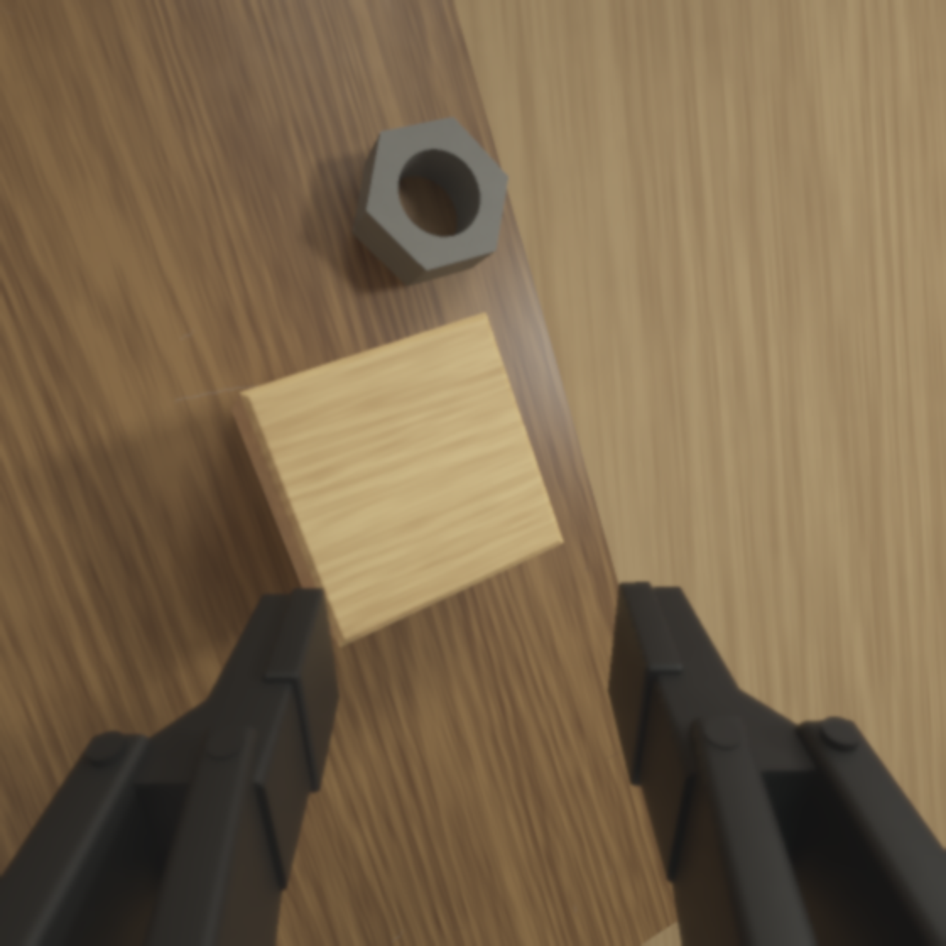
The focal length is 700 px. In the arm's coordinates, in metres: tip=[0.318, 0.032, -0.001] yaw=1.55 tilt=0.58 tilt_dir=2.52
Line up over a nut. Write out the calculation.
Nut: at (448, 169)
Spot straight below the gripper: (419, 604)
Error right in the picture ≈ 0.026 m
Error up in the picture ≈ 0.118 m
Picture right, in the arm's axes = (cos(yaw), sin(yaw)) = (cos(1.55), sin(1.55)) = (0.021, 1.000)
Picture up, in the arm's axes = (-sin(yaw), cos(yaw)) = (-1.000, 0.021)
Move = error right × picture right + error up × picture up = 0.026 × (0.021, 1.000) + 0.118 × (-1.000, 0.021) = (-0.117, 0.028) m
Goal = tip + move = (0.318, 0.032) + (-0.117, 0.028) = (0.201, 0.060) m
Length of the move = √((-0.117)² + 0.028²) = 0.120 m
Lined up before the move (within 0.02 m)? 0.120 ≥ 0.02, so no
